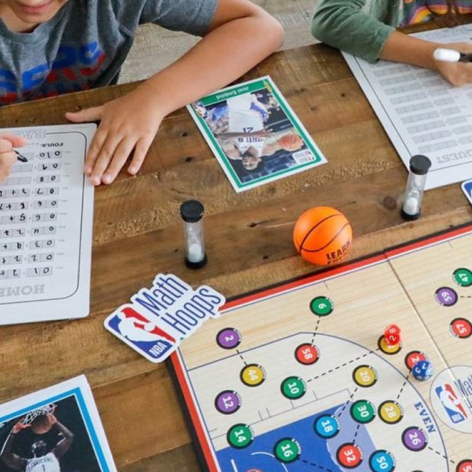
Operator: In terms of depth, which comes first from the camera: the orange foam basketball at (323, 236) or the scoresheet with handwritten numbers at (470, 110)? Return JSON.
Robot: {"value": "orange foam basketball"}
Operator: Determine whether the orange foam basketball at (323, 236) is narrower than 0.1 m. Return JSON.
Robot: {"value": true}
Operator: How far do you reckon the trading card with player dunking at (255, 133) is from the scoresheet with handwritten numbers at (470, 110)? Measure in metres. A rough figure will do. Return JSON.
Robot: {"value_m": 0.3}
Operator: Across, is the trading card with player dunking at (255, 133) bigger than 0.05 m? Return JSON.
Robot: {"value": true}
